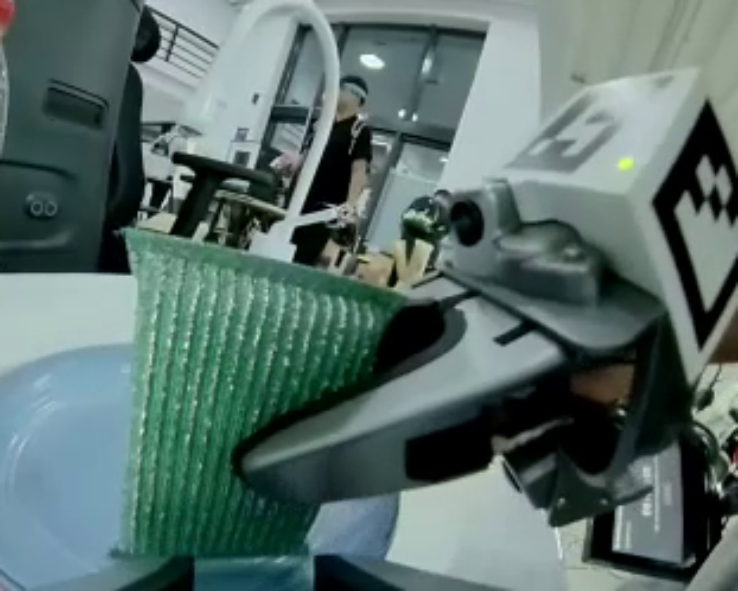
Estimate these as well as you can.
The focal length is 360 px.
Query: Locate a blue plate and estimate the distance from the camera (centimeters).
Result: 34,461, 11 centimetres
